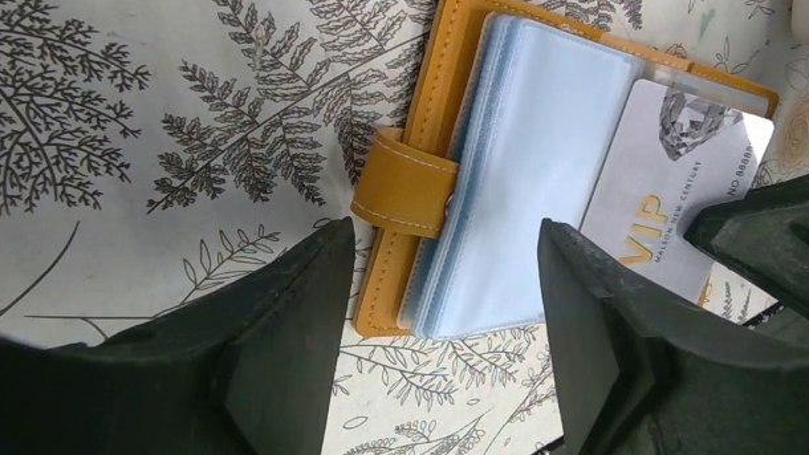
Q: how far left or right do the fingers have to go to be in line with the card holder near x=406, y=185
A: Something like 11 mm to the left.
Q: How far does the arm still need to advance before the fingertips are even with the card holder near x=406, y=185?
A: Something like 6 mm.
